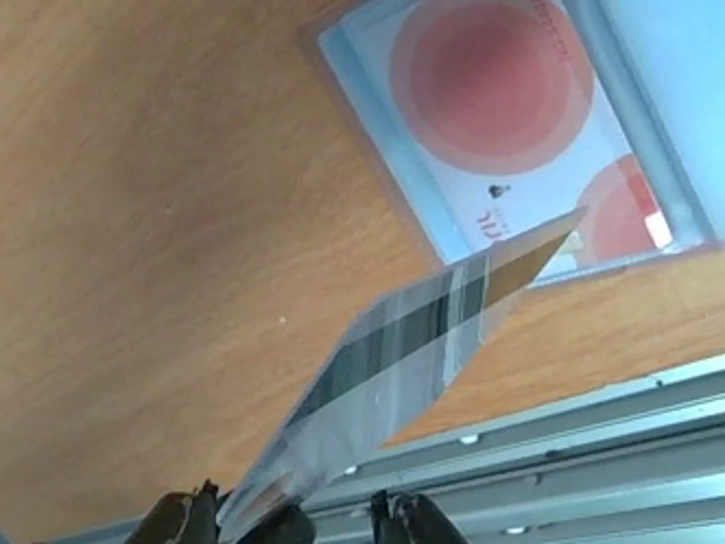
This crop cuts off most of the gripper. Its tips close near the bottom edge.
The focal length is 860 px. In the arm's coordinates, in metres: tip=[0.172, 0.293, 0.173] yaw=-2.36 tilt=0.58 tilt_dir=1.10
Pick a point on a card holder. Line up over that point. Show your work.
Card holder: pixel (649, 44)
Going straight down, the gripper lands at: (646, 54)
Gap right in the picture ~ 0.000 m
Gap up in the picture ~ 0.003 m
Picture right, in the arm's axes = (cos(yaw), sin(yaw)) = (cos(-2.36), sin(-2.36)) = (-0.710, -0.704)
Picture up, in the arm's axes = (-sin(yaw), cos(yaw)) = (0.704, -0.710)
Move = gap right * picture right + gap up * picture up = 0.000 * (-0.710, -0.704) + 0.003 * (0.704, -0.710) = (0.002, -0.002) m
Goal = tip + move = (0.172, 0.293) + (0.002, -0.002) = (0.174, 0.291) m
Distance to move = sqrt(0.002**2 + (-0.002)**2) = 0.003 m
Lined up already (within 0.02 m)? 0.003 < 0.02, so yes
